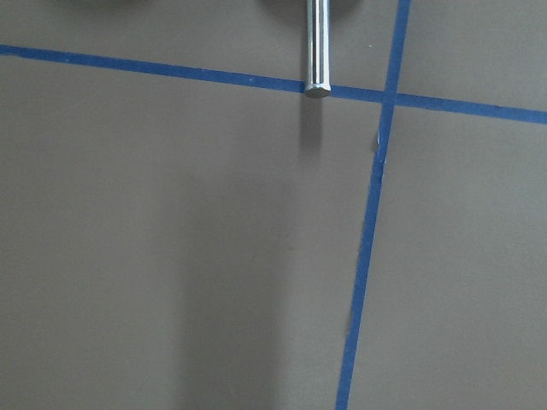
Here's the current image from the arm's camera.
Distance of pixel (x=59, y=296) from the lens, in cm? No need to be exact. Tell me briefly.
Pixel (x=59, y=296) sits about 36 cm away.
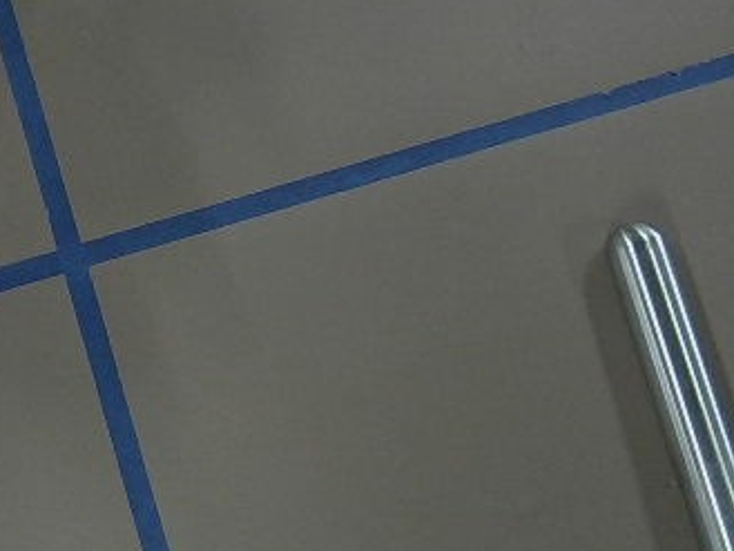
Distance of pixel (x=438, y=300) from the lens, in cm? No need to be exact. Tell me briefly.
Pixel (x=438, y=300) sits about 43 cm away.
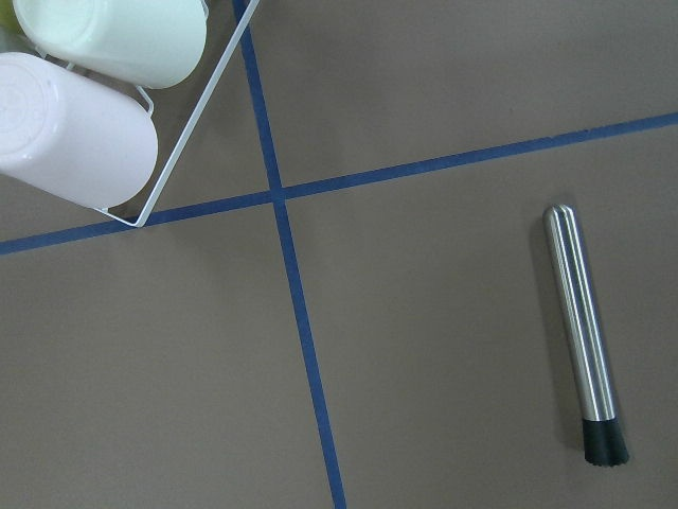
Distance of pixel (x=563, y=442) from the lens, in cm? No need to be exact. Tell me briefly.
Pixel (x=563, y=442) sits about 41 cm away.
